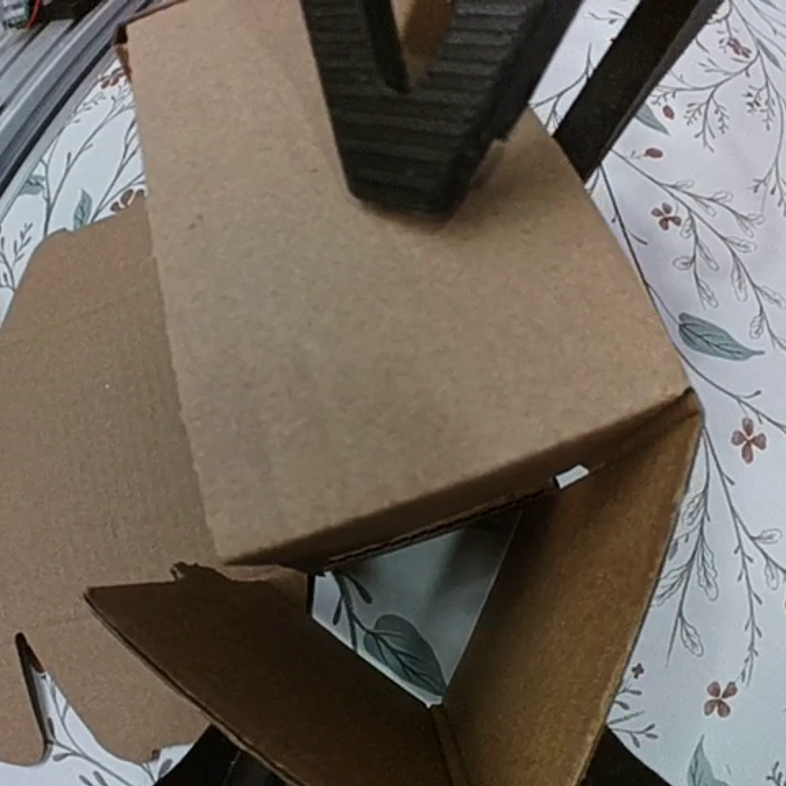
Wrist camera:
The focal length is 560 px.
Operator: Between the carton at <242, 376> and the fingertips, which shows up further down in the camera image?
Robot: the fingertips
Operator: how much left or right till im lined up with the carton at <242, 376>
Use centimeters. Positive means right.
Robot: -2.0
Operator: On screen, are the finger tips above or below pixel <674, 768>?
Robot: above
